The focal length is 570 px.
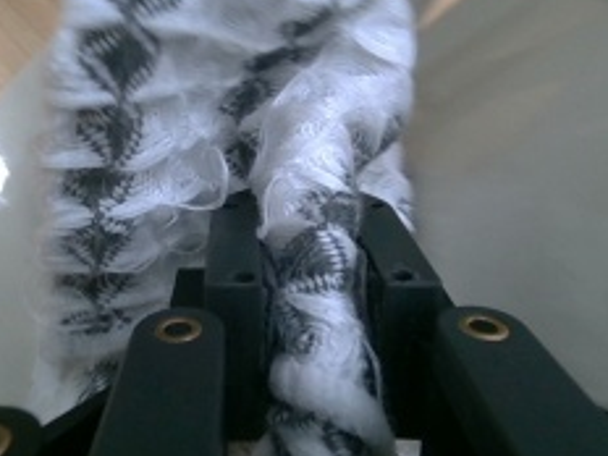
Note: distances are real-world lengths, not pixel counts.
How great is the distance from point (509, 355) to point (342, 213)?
0.031 meters

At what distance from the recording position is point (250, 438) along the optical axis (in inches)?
3.13

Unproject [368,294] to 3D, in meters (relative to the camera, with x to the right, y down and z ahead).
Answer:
(0.009, 0.010, 0.085)

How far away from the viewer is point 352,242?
8.7 cm

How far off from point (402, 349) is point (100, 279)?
4.8cm

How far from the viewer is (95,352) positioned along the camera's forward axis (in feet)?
0.304

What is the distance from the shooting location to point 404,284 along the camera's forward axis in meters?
0.079

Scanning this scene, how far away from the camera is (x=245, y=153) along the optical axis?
96 millimetres

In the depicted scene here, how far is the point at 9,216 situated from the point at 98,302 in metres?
0.040

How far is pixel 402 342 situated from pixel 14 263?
0.263ft

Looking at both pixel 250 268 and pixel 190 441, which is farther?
pixel 250 268

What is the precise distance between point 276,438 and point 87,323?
37mm

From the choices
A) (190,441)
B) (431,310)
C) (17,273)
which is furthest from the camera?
(17,273)

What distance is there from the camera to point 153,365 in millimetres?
63

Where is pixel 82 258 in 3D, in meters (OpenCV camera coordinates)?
(-0.035, 0.005, 0.088)

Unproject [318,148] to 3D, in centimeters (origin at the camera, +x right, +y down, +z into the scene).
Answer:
(0.2, -1.2, 8.8)

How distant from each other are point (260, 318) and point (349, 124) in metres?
0.035

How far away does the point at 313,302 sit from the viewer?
8.1 cm

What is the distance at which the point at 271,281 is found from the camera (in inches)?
3.34

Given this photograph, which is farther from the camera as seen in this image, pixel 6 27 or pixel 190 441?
pixel 6 27

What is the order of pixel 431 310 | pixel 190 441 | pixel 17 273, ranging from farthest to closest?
1. pixel 17 273
2. pixel 431 310
3. pixel 190 441

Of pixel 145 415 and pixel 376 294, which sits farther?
pixel 376 294

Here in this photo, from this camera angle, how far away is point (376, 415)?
78 millimetres
